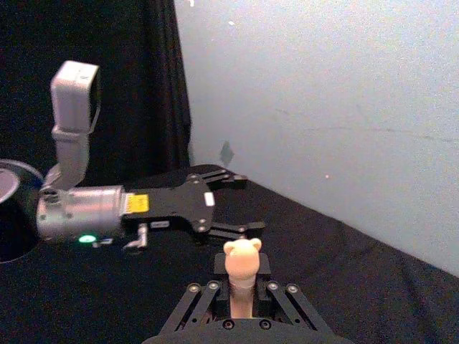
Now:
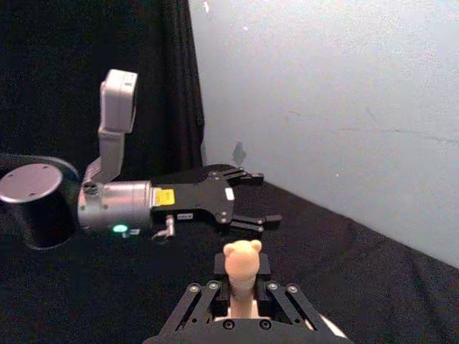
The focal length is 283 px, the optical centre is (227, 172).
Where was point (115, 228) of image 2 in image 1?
[81, 239]
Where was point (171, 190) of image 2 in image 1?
[145, 196]
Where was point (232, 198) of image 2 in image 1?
[211, 203]
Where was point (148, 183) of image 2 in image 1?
[119, 188]
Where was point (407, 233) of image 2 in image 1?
[399, 237]
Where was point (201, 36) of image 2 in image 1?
[187, 32]
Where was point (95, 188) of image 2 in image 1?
[56, 196]
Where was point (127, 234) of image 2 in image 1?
[98, 244]
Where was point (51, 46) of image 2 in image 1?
[27, 41]
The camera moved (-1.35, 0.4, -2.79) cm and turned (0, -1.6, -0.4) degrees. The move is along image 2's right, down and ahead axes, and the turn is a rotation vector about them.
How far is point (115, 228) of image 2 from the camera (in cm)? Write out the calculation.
Match in image 1: (81, 239)
Lens distortion: small
Without the rotation = (81, 239) rotated by (0, 1.6, 0.4) degrees = (90, 237)
Disparity in x = 90 - 115 = -25 px
Pixels from centre = 90 - 227 = -137 px
Depth = (focal length · move right - pixels from centre · move ahead) / disparity = (283 · (-1.35) - (-137) · (-2.79)) / (-25) = (-382.05 - 382.23) / (-25) = -764.28 / (-25) = 30.6 cm
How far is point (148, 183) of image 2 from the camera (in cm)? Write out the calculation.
Match in image 1: (119, 188)
Lens distortion: small
Without the rotation = (119, 188) rotated by (0, 1.6, 0.4) degrees = (128, 187)
Disparity in x = 128 - 148 = -20 px
Pixels from centre = 128 - 227 = -99 px
Depth = (focal length · move right - pixels from centre · move ahead) / disparity = (283 · (-1.35) - (-99) · (-2.79)) / (-20) = (-382.05 - 276.21) / (-20) = -658.26 / (-20) = 32.9 cm
